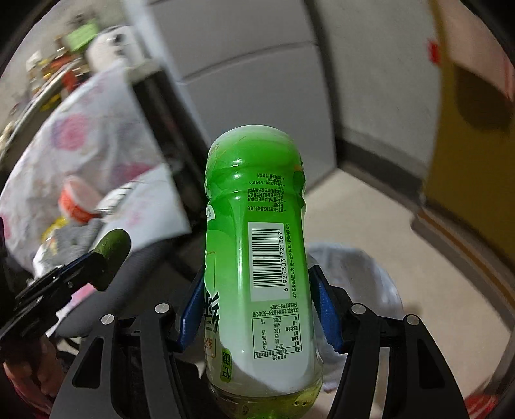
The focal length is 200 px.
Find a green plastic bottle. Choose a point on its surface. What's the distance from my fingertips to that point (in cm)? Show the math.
Where the fingertips would meet: at (261, 274), depth: about 12.9 cm
Green plastic bottle: at (263, 364), depth: about 7.1 cm
Ahead = object depth - fingertip depth = 7.1 - 12.9 = -5.8 cm
Right of the fingertips: about 0.1 cm
Down from the fingertips: about 2.7 cm
Straight-line distance = sqrt(ahead^2 + right^2 + down^2) = sqrt((-5.8)^2 + 0.1^2 + 2.7^2) = 6.4 cm
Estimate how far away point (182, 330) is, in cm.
7.0
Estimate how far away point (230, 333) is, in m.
0.080
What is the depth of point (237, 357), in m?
0.074
